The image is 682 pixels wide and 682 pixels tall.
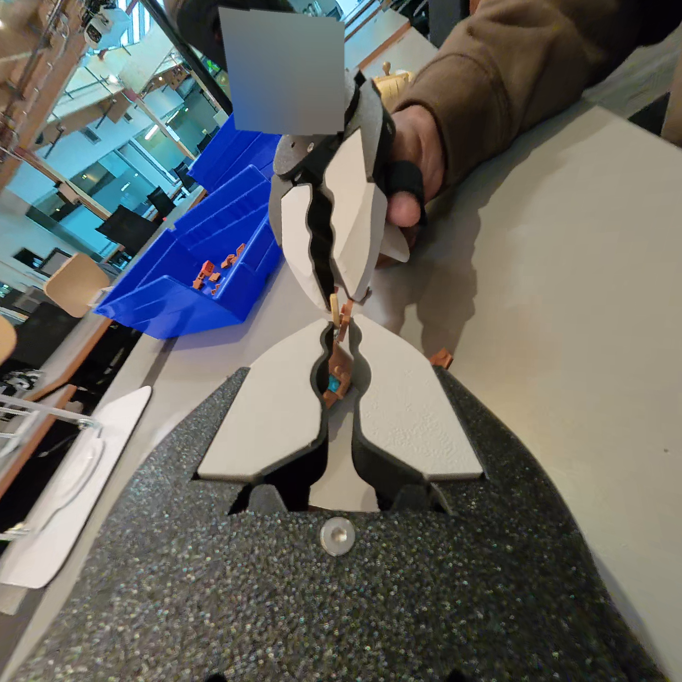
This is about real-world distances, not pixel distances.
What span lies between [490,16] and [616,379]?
0.27 meters

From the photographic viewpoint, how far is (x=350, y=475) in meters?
0.17

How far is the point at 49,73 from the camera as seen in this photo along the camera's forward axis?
4314 mm

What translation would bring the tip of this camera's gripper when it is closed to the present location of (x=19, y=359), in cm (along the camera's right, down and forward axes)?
(-201.1, 12.4, 164.4)

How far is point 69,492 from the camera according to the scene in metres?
0.35

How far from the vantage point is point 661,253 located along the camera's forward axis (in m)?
0.14

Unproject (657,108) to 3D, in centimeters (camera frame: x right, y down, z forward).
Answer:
(29.7, -21.8, 26.8)

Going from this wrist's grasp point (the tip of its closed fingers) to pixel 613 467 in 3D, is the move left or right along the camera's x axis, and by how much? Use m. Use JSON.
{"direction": "right", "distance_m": 0.108}

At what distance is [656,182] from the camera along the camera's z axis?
0.17 metres

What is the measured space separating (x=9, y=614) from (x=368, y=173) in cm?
52.6

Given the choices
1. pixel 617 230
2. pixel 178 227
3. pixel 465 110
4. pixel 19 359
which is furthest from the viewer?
pixel 19 359

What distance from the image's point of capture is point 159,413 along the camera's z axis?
0.36 metres

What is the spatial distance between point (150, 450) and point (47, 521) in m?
0.18

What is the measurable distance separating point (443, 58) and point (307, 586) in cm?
32.0

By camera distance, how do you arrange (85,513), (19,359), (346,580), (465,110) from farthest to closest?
(19,359), (85,513), (465,110), (346,580)

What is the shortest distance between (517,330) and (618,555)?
0.340 ft

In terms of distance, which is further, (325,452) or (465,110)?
(465,110)

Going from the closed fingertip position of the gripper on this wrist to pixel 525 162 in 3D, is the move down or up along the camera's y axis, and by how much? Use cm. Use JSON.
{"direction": "up", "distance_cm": 13.9}

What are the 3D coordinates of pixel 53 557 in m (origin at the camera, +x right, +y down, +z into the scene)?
(-0.301, 0.226, 0.299)

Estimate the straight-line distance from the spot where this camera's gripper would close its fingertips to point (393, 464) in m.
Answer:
0.09

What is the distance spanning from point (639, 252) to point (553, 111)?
0.17 metres

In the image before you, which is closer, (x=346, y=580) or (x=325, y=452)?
(x=346, y=580)

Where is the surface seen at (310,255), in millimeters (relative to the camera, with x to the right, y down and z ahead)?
(-16, -46, 154)

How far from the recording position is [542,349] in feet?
0.49

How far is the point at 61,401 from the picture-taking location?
129.1cm

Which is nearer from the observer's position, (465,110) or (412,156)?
(412,156)

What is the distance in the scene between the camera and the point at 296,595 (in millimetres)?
43
